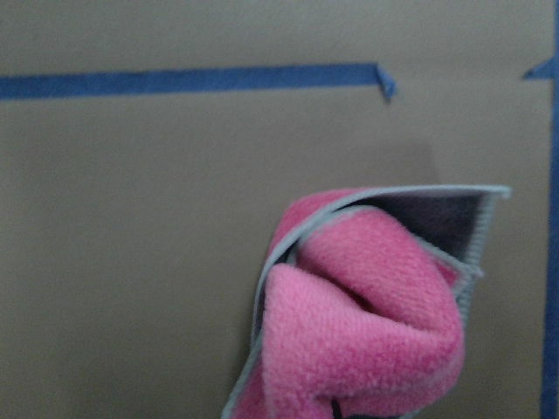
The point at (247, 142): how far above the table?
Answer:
About 0.0 cm.
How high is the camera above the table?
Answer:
About 18.1 cm.
